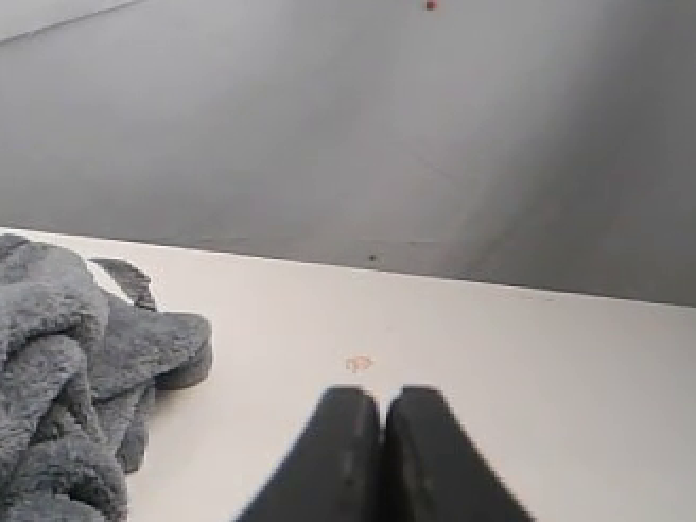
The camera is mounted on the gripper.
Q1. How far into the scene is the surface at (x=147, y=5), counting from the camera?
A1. ~0.968m

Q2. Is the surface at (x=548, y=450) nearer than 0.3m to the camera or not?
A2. no

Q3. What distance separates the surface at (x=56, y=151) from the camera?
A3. ~1.013m

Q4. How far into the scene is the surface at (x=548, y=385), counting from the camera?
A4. ~0.608m

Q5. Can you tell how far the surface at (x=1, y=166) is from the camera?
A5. ~1.013m

